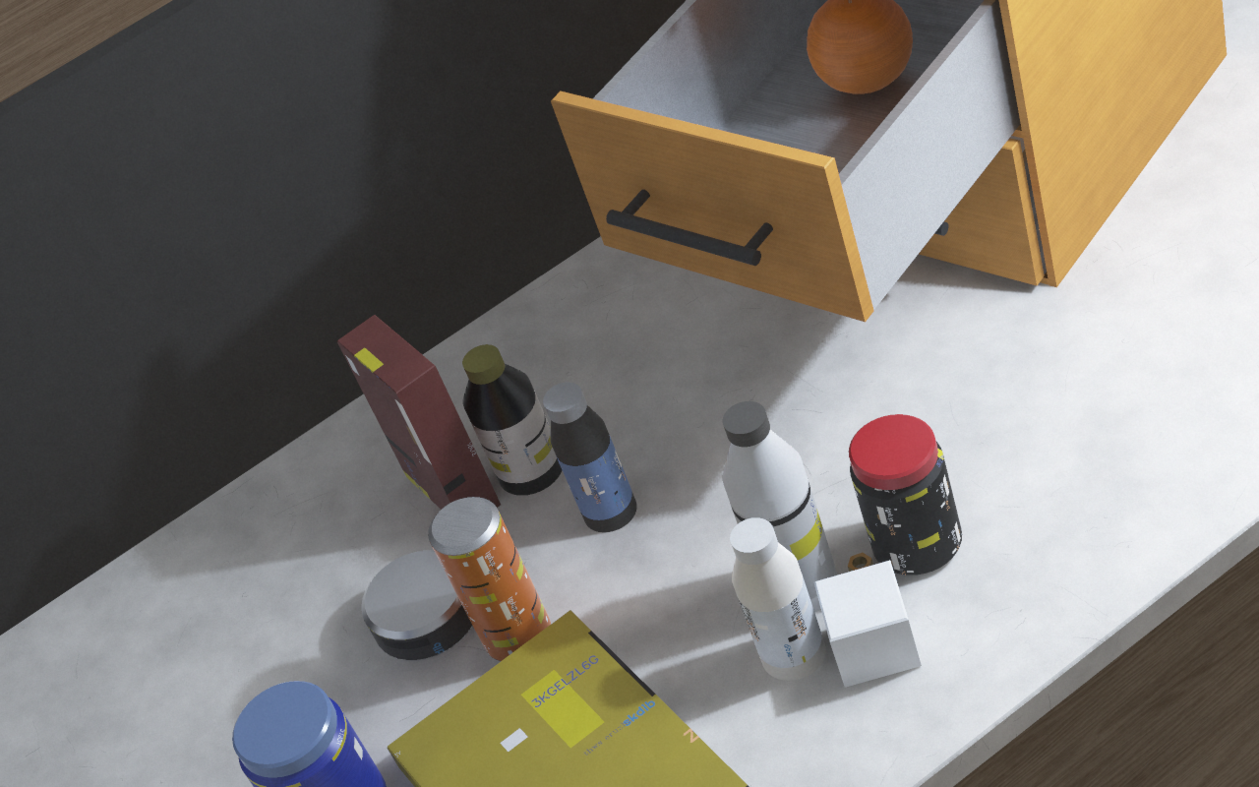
**Question:** Tell me the distance from the camera to the bottle @ (775, 602). Answer in a sentence.
**Answer:** I'd estimate 1.40m.

**Question:** From the camera, how far is the cube @ (867, 624)? Answer in a sentence.
**Answer:** The depth is 1.41m.

**Question:** Of the point at (447, 351) and the jar @ (301, 741), which one is farther from the camera? Answer in a sentence.
**Answer:** The point at (447, 351) is further.

